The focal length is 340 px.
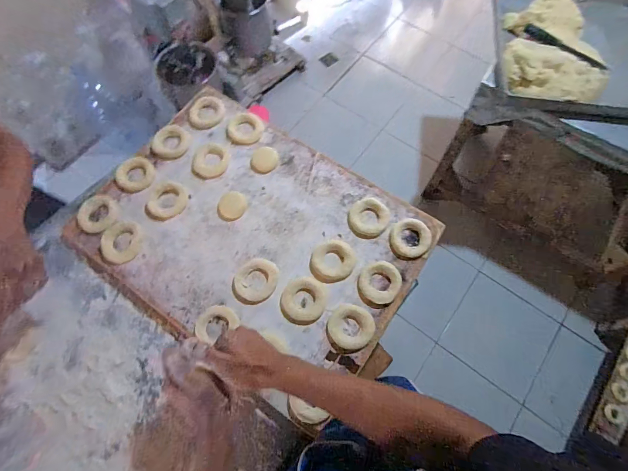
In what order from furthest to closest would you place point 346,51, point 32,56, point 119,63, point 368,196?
1. point 346,51
2. point 119,63
3. point 32,56
4. point 368,196

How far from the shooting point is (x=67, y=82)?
1492 mm

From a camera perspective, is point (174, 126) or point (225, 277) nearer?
point (225, 277)

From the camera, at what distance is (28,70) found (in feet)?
4.528

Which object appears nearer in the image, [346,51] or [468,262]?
[468,262]

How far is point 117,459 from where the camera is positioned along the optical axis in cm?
53.1

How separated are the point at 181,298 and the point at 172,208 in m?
0.177

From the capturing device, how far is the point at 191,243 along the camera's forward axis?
62.6 centimetres

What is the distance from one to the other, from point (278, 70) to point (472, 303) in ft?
5.017

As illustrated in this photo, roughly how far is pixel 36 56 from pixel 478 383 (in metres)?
2.274

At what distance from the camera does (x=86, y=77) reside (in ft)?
4.974

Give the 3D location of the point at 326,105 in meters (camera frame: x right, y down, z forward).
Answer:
(0.071, -0.719, 1.869)

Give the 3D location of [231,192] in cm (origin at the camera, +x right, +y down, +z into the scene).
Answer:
(-16.1, -8.3, 66.1)

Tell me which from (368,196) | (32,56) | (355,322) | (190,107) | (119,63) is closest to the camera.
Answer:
(355,322)

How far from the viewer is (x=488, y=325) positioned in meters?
1.494

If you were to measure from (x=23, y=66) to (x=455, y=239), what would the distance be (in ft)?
6.468

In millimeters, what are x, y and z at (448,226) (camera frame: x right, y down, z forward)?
(638, -44, 1599)

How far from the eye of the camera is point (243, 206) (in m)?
0.650

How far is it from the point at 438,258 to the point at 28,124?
6.315 feet

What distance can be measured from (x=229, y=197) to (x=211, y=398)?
36.3 centimetres

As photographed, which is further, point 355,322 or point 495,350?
point 495,350

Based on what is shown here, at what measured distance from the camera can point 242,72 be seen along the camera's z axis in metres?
1.783

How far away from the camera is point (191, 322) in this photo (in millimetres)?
578
